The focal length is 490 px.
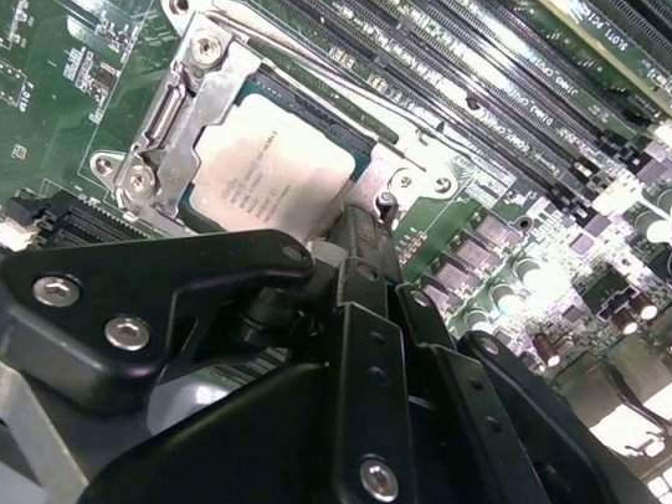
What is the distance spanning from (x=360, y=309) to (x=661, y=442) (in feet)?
0.478

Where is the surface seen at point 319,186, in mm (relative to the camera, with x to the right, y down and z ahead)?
(-5, -20, 154)

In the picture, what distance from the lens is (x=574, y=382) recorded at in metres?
0.190

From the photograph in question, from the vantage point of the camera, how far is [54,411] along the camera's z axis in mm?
64

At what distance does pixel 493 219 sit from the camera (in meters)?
0.161

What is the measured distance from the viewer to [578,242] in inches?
6.73

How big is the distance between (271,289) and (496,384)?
2.13 inches

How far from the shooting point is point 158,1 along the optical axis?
5.42 inches

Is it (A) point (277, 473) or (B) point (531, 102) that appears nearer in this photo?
(A) point (277, 473)

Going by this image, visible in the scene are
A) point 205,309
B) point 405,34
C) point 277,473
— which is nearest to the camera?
point 277,473

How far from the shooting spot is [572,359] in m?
0.195

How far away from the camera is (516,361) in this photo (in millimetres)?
118

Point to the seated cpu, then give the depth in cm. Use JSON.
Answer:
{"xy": [265, 166], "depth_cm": 15.1}

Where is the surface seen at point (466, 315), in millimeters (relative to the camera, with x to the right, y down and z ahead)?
(49, 24, 186)

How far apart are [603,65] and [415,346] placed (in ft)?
0.336

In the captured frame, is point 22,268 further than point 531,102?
No

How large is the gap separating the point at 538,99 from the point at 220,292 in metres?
0.111

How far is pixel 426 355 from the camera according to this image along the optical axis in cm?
10.1
